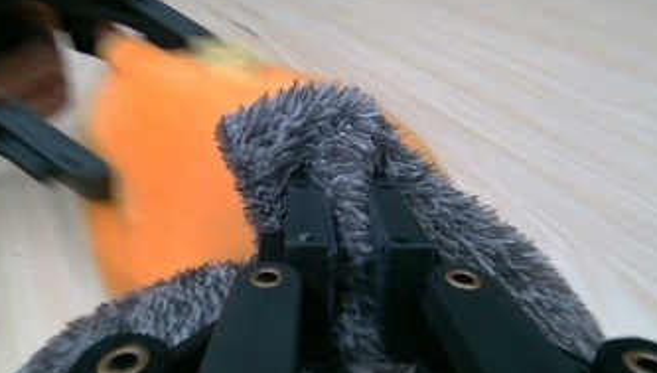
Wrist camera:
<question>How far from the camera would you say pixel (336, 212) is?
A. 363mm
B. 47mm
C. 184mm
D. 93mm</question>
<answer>D</answer>
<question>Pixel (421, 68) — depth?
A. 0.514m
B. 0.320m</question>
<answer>B</answer>
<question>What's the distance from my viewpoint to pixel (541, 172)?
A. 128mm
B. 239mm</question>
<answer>B</answer>
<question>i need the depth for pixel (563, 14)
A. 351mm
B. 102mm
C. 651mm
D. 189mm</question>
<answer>A</answer>
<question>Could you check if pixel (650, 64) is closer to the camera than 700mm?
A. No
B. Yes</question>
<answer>B</answer>
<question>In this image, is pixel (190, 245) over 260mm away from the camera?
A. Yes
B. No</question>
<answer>B</answer>
